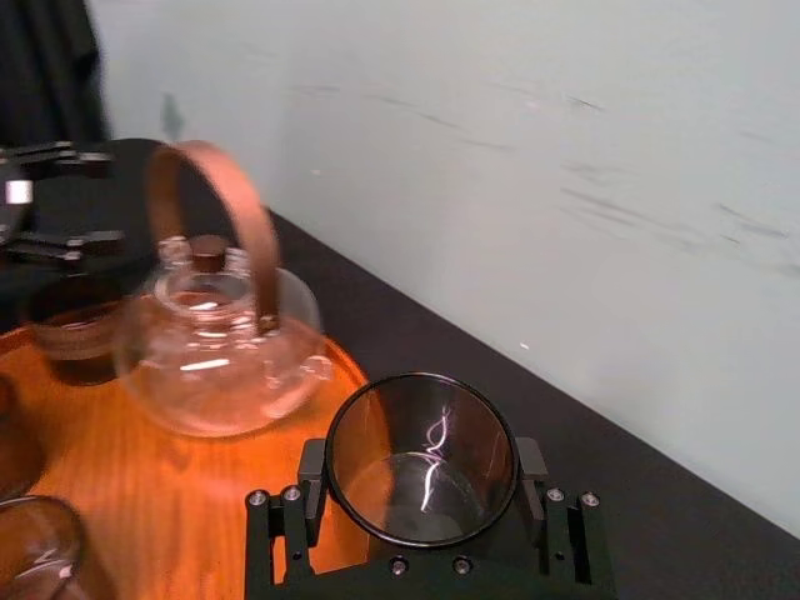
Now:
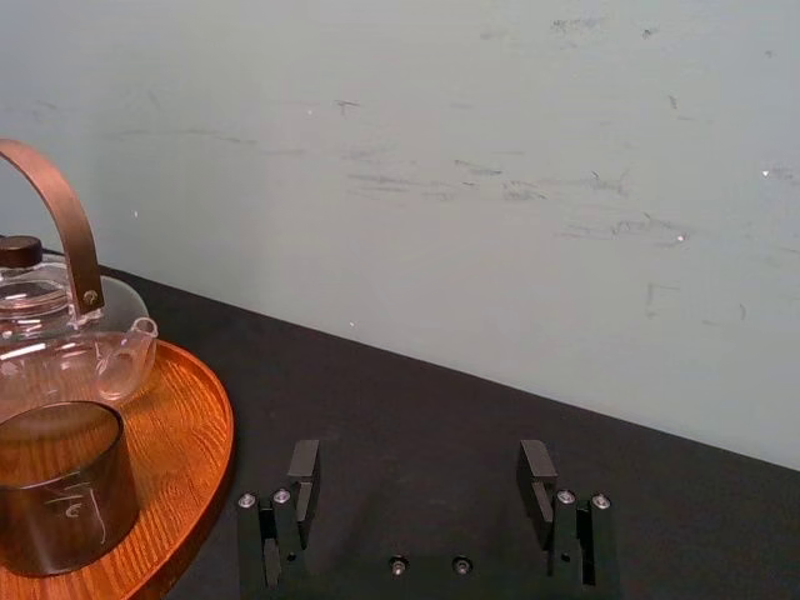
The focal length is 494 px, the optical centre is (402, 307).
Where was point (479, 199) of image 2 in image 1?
[738, 261]
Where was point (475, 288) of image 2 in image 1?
[695, 359]
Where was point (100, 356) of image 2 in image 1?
[272, 377]
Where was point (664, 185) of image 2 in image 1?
out of view
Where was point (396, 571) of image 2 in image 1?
on the gripper
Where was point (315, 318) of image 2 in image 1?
[484, 327]
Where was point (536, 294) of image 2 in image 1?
[784, 394]
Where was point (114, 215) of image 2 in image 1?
[293, 168]
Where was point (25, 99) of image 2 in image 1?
[226, 35]
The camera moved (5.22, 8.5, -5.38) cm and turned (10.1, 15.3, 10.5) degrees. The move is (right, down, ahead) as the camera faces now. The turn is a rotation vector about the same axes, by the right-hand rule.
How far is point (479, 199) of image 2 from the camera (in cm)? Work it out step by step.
Same point in image 1: (738, 261)
Lens distortion: small
Without the rotation = (738, 261) rotated by (-10.1, -15.3, -10.5) degrees = (565, 307)
Disparity in y = 307 - 199 = 108 px
Pixels from centre = 307 - 307 = 0 px
Depth = (focal length * move down - pixels from centre * move ahead) / disparity = (494 * 8.5 - 0 * (-5.38)) / 108 = (4199 - 0) / 108 = 4199 / 108 = 38.9 cm
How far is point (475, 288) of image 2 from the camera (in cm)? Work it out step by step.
Same point in image 1: (695, 359)
Lens distortion: small
Without the rotation = (695, 359) rotated by (-10.1, -15.3, -10.5) degrees = (554, 400)
Disparity in y = 400 - 288 = 112 px
Pixels from centre = 400 - 307 = 93 px
Depth = (focal length * move down - pixels from centre * move ahead) / disparity = (494 * 8.5 - 93 * (-5.38)) / 112 = (4199 - (-500.34)) / 112 = 4699.34 / 112 = 42.0 cm
